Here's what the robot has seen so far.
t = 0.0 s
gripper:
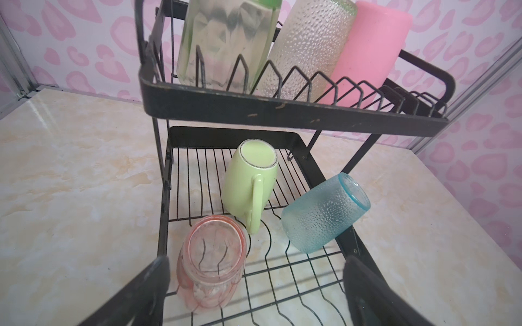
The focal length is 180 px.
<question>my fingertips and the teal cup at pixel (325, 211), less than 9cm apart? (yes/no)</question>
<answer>No</answer>
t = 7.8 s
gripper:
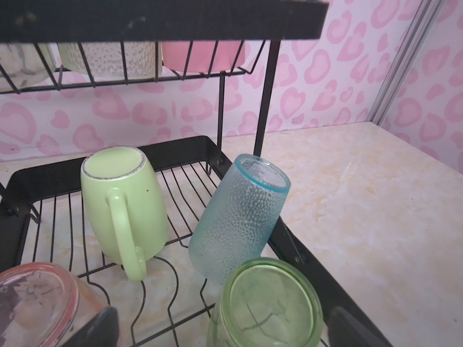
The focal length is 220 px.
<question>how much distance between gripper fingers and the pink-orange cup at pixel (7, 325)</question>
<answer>The distance separating the pink-orange cup at pixel (7, 325) from the fingertips is 12.8cm.</answer>
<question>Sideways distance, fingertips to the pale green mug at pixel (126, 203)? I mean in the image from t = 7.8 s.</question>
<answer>The left/right gap between the gripper fingers and the pale green mug at pixel (126, 203) measures 8.3cm left.</answer>
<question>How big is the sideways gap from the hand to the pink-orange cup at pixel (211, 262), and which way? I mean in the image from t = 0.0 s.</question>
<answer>Laterally, the pink-orange cup at pixel (211, 262) lies away from the gripper tips by 3.9cm left.</answer>
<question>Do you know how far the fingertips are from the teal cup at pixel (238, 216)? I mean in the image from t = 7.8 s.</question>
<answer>Distance from the claw tips to the teal cup at pixel (238, 216) is estimated at 11.1cm.</answer>
